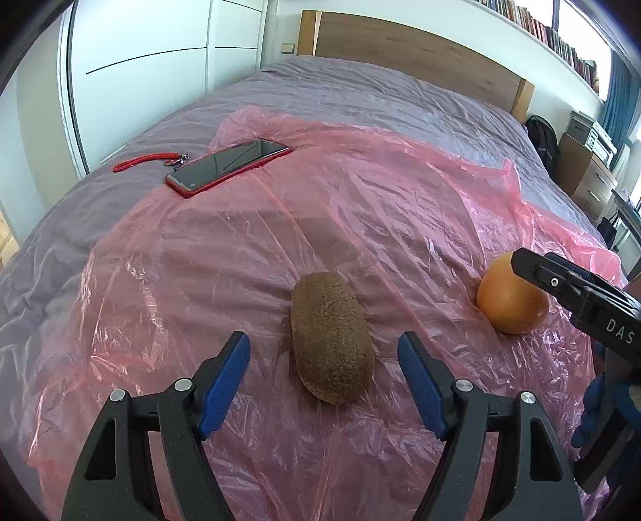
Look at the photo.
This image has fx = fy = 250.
The camera is separated from the kiwi located at (x=332, y=344) by 4 inches.
Of the crinkled pink plastic sheet located at (x=410, y=221) and the phone located at (x=194, y=178), the one with the larger depth is the phone.
